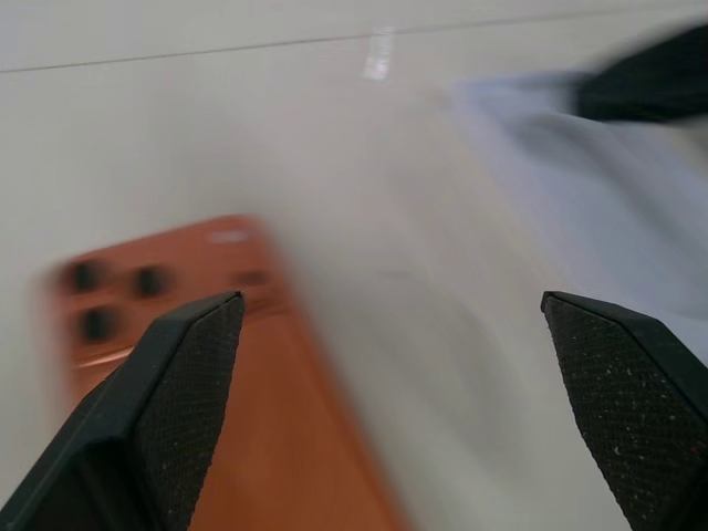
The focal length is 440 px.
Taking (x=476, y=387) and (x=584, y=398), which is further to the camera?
(x=476, y=387)

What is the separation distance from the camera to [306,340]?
0.494 ft

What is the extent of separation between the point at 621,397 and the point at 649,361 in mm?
10

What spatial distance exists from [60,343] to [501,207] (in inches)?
7.55

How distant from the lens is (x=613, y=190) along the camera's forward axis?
9.11 inches

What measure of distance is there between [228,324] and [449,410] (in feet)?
0.29

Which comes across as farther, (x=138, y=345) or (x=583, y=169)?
(x=583, y=169)

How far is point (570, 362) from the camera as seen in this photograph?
9.0 centimetres

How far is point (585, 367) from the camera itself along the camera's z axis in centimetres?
8.3

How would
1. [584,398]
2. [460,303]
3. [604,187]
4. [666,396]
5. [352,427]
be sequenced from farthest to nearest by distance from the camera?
[604,187] > [460,303] > [352,427] > [584,398] > [666,396]

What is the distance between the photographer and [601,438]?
3.07 inches

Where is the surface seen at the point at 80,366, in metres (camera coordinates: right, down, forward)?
(-0.088, 0.032, 0.139)

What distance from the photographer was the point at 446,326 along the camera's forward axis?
170 millimetres

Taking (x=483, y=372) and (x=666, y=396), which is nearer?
(x=666, y=396)

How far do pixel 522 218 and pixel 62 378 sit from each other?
0.652ft

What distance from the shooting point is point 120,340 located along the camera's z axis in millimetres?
143

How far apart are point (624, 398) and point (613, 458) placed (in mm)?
12

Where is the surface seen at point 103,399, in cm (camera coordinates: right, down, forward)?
(-3.4, 1.8, 5.8)

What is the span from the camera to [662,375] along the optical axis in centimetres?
6.3

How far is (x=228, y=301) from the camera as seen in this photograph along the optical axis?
9.4cm

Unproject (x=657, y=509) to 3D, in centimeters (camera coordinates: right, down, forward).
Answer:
(4.5, 3.6, 6.3)

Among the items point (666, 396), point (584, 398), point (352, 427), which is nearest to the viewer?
point (666, 396)

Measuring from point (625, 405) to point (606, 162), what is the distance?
213mm
